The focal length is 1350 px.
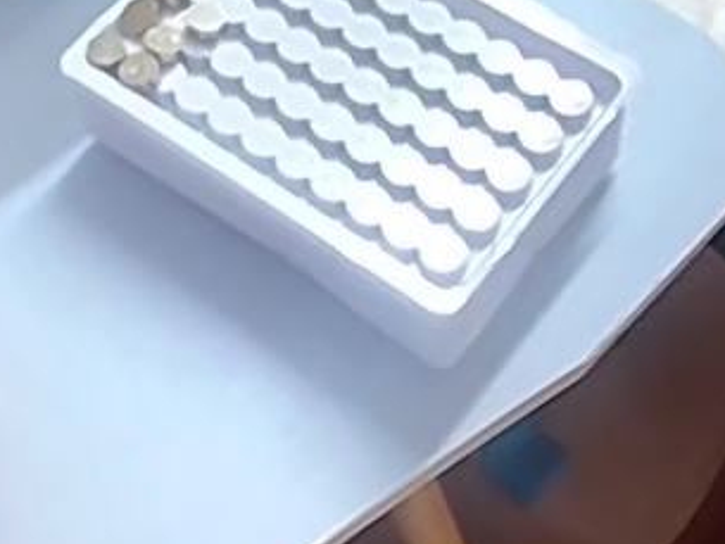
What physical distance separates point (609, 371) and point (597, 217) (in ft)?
2.377

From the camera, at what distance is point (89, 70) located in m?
0.363

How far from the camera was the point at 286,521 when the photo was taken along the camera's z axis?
0.348 metres

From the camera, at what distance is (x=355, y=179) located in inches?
14.06

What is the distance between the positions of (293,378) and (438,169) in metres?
0.068

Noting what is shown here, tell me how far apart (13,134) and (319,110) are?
0.096 m

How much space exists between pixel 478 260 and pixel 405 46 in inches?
2.71

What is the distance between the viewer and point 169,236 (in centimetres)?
38.3

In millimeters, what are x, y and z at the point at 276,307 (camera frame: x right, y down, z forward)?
(-24, 10, 376)

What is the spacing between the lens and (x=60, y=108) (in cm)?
39.5

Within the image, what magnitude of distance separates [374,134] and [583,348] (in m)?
0.083

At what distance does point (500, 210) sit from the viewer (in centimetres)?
35.5

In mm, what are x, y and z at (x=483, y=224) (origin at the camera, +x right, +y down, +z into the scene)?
(31, -12, 354)

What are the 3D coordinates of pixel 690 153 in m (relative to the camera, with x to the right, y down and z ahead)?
(0.096, -0.035, 0.413)

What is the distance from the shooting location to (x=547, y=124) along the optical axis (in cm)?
37.0

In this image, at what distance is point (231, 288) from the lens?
377mm

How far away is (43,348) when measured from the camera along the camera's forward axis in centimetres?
36.5

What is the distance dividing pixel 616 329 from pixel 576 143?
5.5 cm
